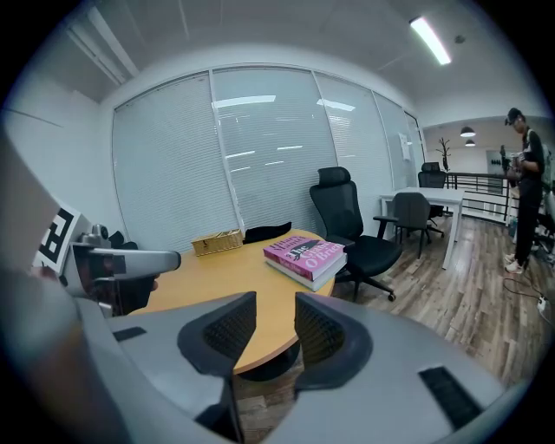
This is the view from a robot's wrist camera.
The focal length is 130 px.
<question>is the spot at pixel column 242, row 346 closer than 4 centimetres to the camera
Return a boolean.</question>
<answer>false</answer>
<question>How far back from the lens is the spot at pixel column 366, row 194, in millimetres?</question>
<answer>It's about 1372 millimetres away.</answer>
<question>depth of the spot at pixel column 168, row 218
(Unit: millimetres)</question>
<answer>890 millimetres, roughly.</answer>
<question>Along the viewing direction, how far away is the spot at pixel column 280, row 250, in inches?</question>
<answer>It's 17.5 inches away.</answer>
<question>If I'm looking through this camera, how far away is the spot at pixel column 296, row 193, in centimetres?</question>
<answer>It's about 114.8 centimetres away.</answer>
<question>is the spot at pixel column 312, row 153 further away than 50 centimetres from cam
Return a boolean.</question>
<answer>true</answer>
